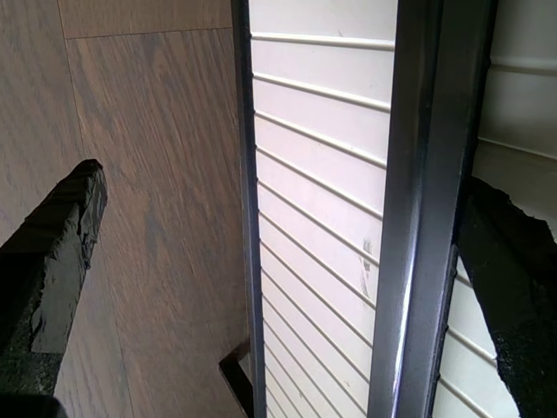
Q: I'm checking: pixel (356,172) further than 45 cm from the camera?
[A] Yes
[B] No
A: B
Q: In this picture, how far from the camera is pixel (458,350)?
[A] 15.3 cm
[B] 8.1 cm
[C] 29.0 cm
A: A
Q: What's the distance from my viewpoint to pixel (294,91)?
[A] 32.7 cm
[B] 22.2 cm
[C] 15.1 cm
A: B
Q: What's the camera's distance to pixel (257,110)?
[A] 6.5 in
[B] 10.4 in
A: B
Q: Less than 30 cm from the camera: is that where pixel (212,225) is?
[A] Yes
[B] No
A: B
